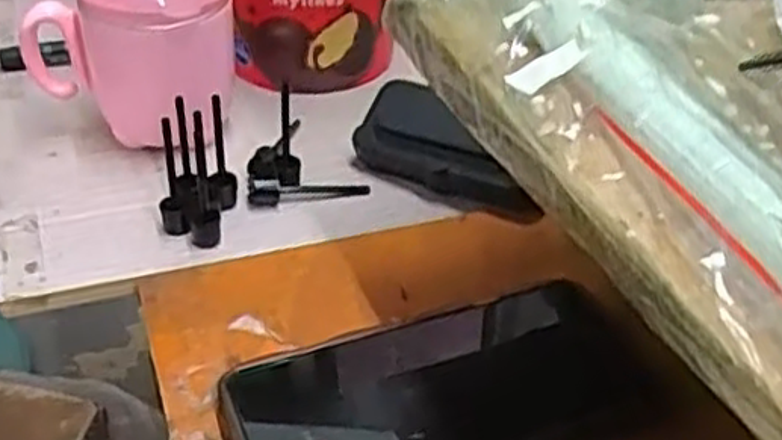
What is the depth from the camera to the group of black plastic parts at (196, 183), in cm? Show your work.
Opposite edges: (212, 96), (210, 249)
Actual size across the line of sight ≈ 7.5 cm
Size in pixels = √((212 - 210)² + (249 - 96)²) = 153 px
Focal length ≈ 970 px
Distance from the camera = focal length × actual size / size in pixels = 970 × 7.5 / 153 = 47.5 cm
